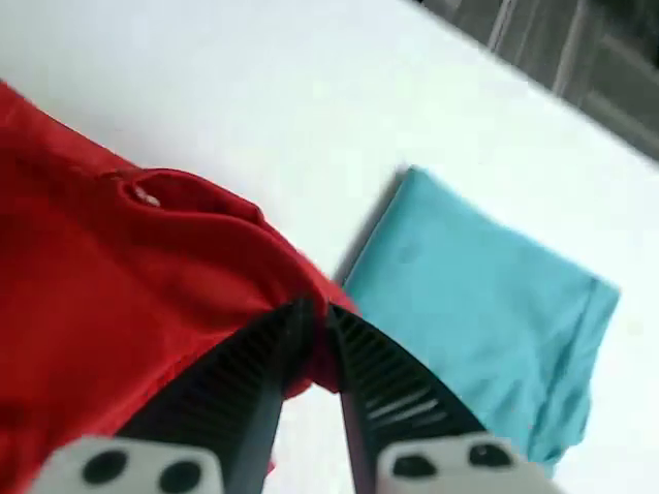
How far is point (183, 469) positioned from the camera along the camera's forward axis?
7.2 centimetres

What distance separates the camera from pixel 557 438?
27.4cm

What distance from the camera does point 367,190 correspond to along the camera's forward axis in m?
0.298

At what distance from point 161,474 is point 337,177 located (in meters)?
0.240

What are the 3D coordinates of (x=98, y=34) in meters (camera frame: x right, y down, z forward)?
(-0.131, -0.121, 0.268)

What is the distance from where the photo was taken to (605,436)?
323mm

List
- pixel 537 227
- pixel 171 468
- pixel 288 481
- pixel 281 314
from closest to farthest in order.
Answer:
pixel 171 468 → pixel 281 314 → pixel 288 481 → pixel 537 227

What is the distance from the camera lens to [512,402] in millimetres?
275

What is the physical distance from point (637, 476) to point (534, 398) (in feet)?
0.425

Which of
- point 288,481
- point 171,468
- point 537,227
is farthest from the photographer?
point 537,227

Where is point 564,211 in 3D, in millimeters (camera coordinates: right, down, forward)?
(174, -26, 342)

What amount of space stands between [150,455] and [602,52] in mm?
1636

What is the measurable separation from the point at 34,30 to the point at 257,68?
123mm

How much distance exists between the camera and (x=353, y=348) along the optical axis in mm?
112

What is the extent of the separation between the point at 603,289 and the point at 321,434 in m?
0.207

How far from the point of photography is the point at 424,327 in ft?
0.894

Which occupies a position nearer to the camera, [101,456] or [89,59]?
[101,456]

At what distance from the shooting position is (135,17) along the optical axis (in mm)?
277

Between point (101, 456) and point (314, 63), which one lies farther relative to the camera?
point (314, 63)

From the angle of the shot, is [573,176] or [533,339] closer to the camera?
[533,339]

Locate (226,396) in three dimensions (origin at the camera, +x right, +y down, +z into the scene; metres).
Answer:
(-0.021, 0.030, 0.094)

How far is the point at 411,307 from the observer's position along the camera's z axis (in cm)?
27.3

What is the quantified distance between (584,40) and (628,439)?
4.446 ft
